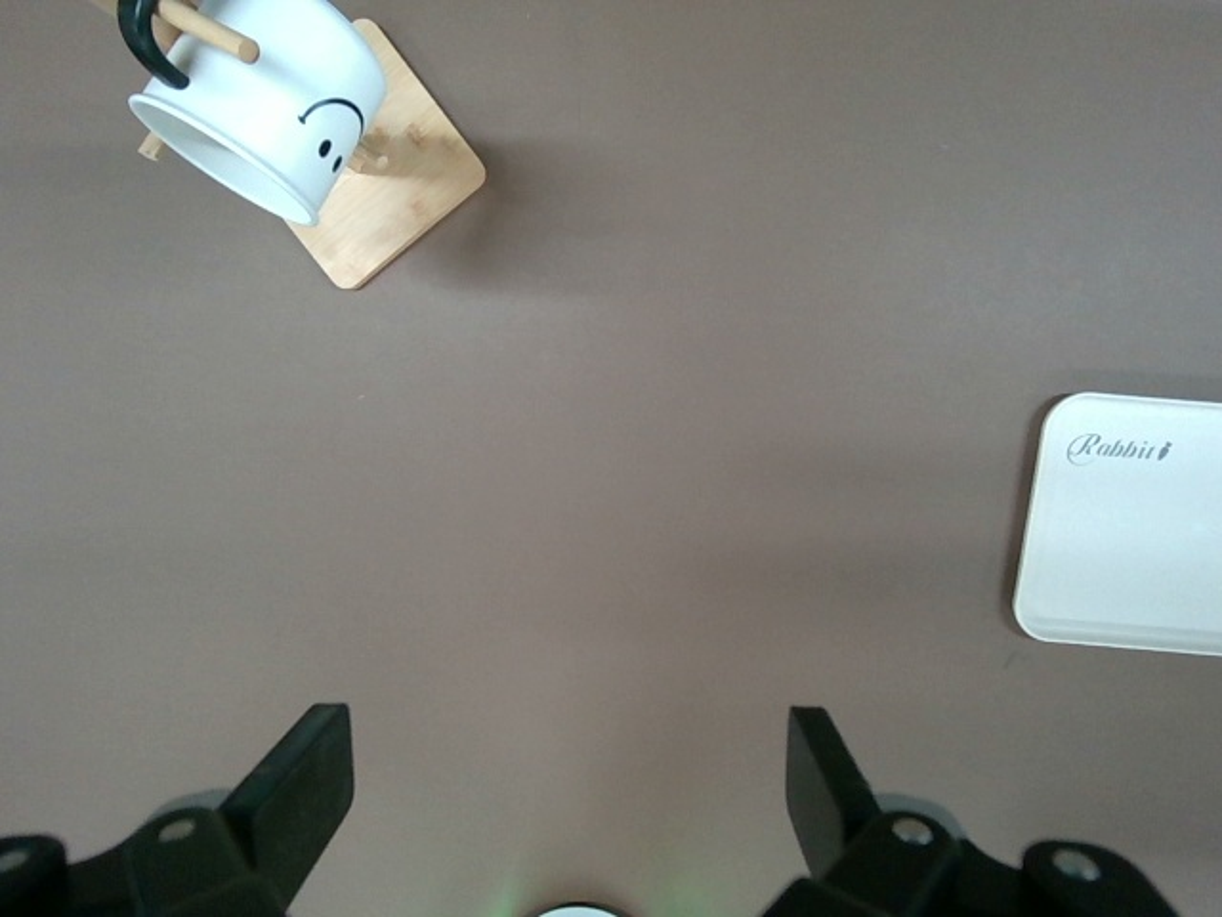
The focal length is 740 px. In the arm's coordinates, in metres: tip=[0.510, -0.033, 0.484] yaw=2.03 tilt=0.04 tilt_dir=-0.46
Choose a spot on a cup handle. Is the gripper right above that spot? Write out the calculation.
Cup handle: pixel (134, 37)
Where the gripper would land: (623, 475)
Error right in the image ≈ -0.193 m
Error up in the image ≈ 0.228 m
Image right, in the arm's axes = (cos(yaw), sin(yaw)) = (cos(2.03), sin(2.03)) = (-0.443, 0.896)
Image up, in the arm's axes = (-sin(yaw), cos(yaw)) = (-0.896, -0.443)
Move = error right × image right + error up × image up = -0.193 × (-0.443, 0.896) + 0.228 × (-0.896, -0.443) = (-0.119, -0.274) m
New position = tip + move = (0.510, -0.033) + (-0.119, -0.274) = (0.391, -0.307) m
Length of the move = √((-0.119)² + (-0.274)²) = 0.299 m
Lined up (within 0.02 m)? 0.299 ≥ 0.02, so no
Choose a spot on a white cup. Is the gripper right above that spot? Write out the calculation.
White cup: pixel (273, 125)
Where the gripper would land: (623, 475)
Error right in the image ≈ -0.152 m
Error up in the image ≈ 0.202 m
Image right, in the arm's axes = (cos(yaw), sin(yaw)) = (cos(2.03), sin(2.03)) = (-0.443, 0.896)
Image up, in the arm's axes = (-sin(yaw), cos(yaw)) = (-0.896, -0.443)
Move = error right × image right + error up × image up = -0.152 × (-0.443, 0.896) + 0.202 × (-0.896, -0.443) = (-0.114, -0.226) m
New position = tip + move = (0.510, -0.033) + (-0.114, -0.226) = (0.396, -0.259) m
Length of the move = √((-0.114)² + (-0.226)²) = 0.253 m
Lined up (within 0.02 m)? 0.253 ≥ 0.02, so no
